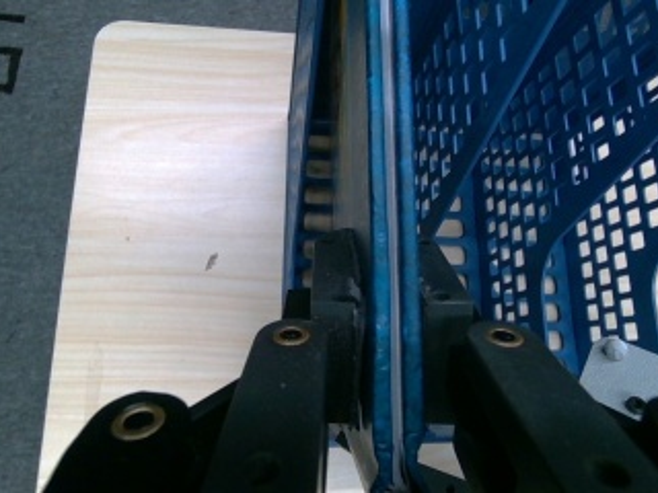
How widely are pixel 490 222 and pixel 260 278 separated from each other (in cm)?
19.5

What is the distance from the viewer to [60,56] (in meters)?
1.043

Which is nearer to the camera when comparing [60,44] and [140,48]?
[140,48]

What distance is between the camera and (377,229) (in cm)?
8.2

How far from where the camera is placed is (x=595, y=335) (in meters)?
0.350

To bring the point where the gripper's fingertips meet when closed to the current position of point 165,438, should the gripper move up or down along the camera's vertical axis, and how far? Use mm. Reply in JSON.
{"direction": "down", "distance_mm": 18}

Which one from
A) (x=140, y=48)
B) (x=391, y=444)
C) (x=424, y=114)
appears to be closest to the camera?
(x=391, y=444)

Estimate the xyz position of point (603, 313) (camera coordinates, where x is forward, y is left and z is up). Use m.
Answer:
(0.342, -0.213, -0.052)

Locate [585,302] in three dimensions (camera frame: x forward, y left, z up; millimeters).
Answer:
(363, -211, -47)

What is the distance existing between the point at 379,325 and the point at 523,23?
15.3 cm

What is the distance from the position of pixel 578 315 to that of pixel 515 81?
0.266m

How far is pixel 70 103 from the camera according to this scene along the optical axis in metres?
1.019

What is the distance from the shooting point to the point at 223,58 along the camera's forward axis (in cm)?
40.1

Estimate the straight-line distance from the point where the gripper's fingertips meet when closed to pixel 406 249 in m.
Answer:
0.032

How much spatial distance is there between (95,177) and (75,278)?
0.083 m

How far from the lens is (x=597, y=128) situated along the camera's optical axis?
0.251 meters

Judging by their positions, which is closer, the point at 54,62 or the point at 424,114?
the point at 424,114

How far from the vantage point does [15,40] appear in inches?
40.93

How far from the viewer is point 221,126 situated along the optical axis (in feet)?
1.266

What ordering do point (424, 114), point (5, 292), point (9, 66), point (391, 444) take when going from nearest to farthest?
1. point (391, 444)
2. point (424, 114)
3. point (5, 292)
4. point (9, 66)

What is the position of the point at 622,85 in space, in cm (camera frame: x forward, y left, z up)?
(23.4, -15.6, 8.6)

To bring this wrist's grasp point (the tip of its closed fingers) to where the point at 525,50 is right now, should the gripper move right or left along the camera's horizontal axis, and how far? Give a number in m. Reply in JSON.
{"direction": "right", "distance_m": 0.064}

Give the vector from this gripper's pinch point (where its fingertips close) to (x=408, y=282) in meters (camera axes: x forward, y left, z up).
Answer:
(-0.033, -0.003, 0.000)

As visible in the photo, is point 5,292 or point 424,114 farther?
point 5,292

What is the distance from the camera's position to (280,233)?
0.371 metres

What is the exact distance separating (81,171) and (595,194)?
0.369 metres

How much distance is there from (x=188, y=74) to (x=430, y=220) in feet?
0.856
